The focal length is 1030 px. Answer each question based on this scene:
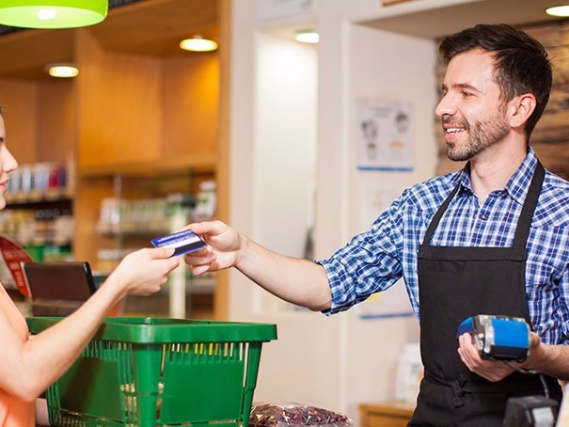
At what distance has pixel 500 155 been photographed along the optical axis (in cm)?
267

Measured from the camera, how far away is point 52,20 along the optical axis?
12.1 feet

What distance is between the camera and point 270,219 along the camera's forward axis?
5.42 metres

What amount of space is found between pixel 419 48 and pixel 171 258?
3.25 m

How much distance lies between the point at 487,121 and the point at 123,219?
4.30m

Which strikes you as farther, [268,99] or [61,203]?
[61,203]

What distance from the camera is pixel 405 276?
2777mm

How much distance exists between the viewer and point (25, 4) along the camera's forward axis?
11.3 ft

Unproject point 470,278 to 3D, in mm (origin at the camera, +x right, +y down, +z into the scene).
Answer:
(459, 161, 2532)

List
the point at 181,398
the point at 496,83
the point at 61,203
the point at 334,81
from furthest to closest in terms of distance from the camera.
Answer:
the point at 61,203, the point at 334,81, the point at 496,83, the point at 181,398

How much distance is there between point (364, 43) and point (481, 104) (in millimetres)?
2385

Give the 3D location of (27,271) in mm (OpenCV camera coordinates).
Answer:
(-803, 181, 3231)

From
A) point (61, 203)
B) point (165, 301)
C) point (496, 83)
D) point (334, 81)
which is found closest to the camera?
point (496, 83)

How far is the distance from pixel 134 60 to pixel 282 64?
6.12ft

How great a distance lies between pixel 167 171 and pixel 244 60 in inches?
44.9

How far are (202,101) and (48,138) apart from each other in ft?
6.56

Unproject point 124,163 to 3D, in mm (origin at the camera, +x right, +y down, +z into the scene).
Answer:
(-1004, -316, 6474)

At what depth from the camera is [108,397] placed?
7.44ft

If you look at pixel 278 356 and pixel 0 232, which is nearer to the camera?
pixel 278 356

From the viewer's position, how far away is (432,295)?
2613 millimetres

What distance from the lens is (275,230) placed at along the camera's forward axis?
5.44 m

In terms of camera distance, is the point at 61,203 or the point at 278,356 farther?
the point at 61,203

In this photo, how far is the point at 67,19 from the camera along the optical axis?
3690mm
